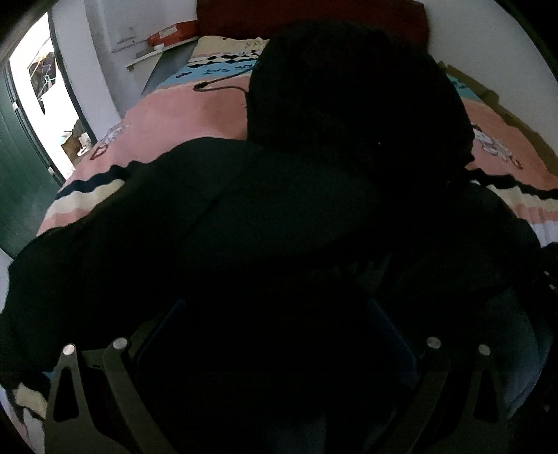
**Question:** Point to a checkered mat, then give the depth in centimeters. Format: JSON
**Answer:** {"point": null, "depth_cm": null}

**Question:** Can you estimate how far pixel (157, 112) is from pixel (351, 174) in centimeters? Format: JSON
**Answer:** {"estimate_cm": 48.5}

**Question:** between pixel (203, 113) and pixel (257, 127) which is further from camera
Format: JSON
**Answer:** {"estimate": "pixel (203, 113)"}

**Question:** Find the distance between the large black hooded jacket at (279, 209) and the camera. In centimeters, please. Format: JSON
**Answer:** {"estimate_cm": 14.2}

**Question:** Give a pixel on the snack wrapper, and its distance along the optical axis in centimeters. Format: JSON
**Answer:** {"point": null, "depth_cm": null}

